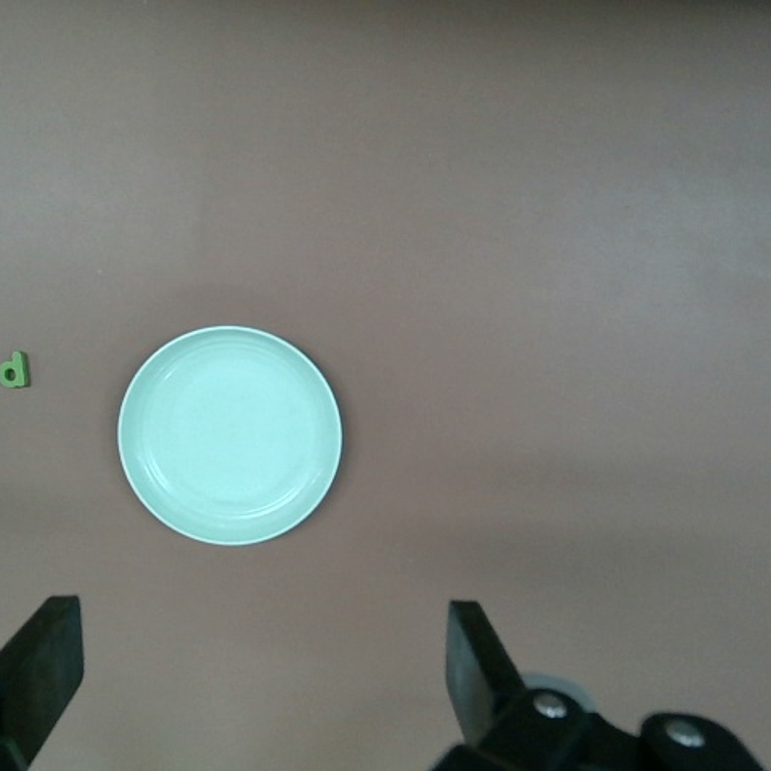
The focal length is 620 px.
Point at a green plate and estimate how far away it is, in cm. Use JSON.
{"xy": [230, 436], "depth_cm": 57.3}
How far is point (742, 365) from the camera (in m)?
0.564
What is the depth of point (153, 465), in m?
0.573
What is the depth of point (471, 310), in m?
0.560
